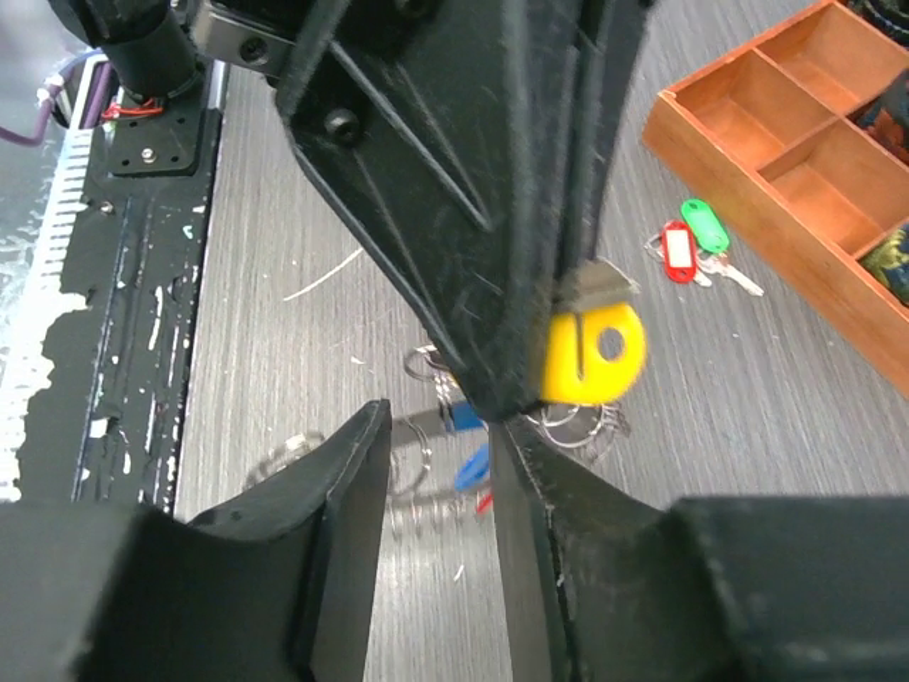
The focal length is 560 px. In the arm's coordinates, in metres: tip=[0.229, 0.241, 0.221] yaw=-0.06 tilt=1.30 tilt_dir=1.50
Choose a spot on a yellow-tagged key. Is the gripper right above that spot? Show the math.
Yellow-tagged key: pixel (594, 350)
Spot straight below the gripper: (438, 414)
Offset right in the image ≈ 0.028 m
Offset up in the image ≈ -0.005 m, ignoring height (the point only appears above the landing spot because of the viewpoint)
Image right, in the arm's axes = (cos(yaw), sin(yaw)) = (cos(-0.06), sin(-0.06)) = (0.998, -0.060)
Image up, in the arm's axes = (-sin(yaw), cos(yaw)) = (0.060, 0.998)
Move = offset right × image right + offset up × image up = 0.028 × (0.998, -0.060) + (-0.005) × (0.060, 0.998) = (0.028, -0.007) m
New position = tip + move = (0.229, 0.241) + (0.028, -0.007) = (0.257, 0.234) m
Length of the move = √(0.028² + (-0.007)²) = 0.029 m
Lined up (within 0.02 m)? 0.029 ≥ 0.02, so no
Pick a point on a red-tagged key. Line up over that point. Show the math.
Red-tagged key: pixel (678, 256)
Spot straight below the gripper: (438, 414)
Offset right in the image ≈ 0.171 m
Offset up in the image ≈ 0.177 m
Image right, in the arm's axes = (cos(yaw), sin(yaw)) = (cos(-0.06), sin(-0.06)) = (0.998, -0.060)
Image up, in the arm's axes = (-sin(yaw), cos(yaw)) = (0.060, 0.998)
Move = offset right × image right + offset up × image up = 0.171 × (0.998, -0.060) + 0.177 × (0.060, 0.998) = (0.181, 0.166) m
New position = tip + move = (0.229, 0.241) + (0.181, 0.166) = (0.410, 0.407) m
Length of the move = √(0.181² + 0.166²) = 0.246 m
Lined up before moving (within 0.02 m)? 0.246 ≥ 0.02, so no
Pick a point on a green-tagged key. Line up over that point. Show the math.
Green-tagged key: pixel (700, 225)
Spot straight below the gripper: (438, 414)
Offset right in the image ≈ 0.191 m
Offset up in the image ≈ 0.203 m
Image right, in the arm's axes = (cos(yaw), sin(yaw)) = (cos(-0.06), sin(-0.06)) = (0.998, -0.060)
Image up, in the arm's axes = (-sin(yaw), cos(yaw)) = (0.060, 0.998)
Move = offset right × image right + offset up × image up = 0.191 × (0.998, -0.060) + 0.203 × (0.060, 0.998) = (0.203, 0.191) m
New position = tip + move = (0.229, 0.241) + (0.203, 0.191) = (0.432, 0.432) m
Length of the move = √(0.203² + 0.191²) = 0.279 m
Lined up before moving (within 0.02 m)? 0.279 ≥ 0.02, so no
